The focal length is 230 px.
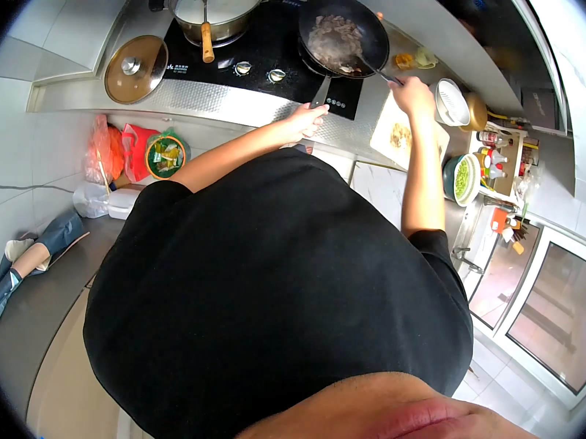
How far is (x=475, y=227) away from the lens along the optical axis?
1.065m

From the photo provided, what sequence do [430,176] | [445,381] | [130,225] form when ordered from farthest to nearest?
[430,176]
[130,225]
[445,381]

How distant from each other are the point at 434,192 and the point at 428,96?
203mm

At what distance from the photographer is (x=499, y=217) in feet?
3.014

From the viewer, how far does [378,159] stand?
0.800 metres

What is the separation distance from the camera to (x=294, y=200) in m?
0.306

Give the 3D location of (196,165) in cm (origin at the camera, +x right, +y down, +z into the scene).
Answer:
(-16.8, -9.3, 36.2)

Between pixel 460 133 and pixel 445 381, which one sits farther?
pixel 460 133

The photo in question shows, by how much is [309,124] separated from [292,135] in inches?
2.20

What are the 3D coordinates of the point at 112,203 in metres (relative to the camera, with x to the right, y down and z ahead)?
(-1.041, -0.085, 0.990)

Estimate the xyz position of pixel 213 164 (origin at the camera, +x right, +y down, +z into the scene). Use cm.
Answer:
(-13.9, -9.4, 36.6)

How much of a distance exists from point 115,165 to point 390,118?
4.569 ft

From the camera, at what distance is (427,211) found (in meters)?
0.373

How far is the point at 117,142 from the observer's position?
89.0cm

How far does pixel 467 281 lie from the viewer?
1078 millimetres

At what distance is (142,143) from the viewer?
0.954 metres

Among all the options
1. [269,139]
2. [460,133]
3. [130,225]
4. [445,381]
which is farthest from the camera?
[460,133]

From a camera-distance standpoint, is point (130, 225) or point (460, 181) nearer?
point (130, 225)

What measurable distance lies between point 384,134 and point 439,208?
49.8cm

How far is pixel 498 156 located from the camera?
82.6cm

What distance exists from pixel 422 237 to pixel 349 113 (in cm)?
53.7

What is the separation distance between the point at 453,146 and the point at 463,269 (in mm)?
755

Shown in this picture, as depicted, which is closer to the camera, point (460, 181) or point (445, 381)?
point (445, 381)
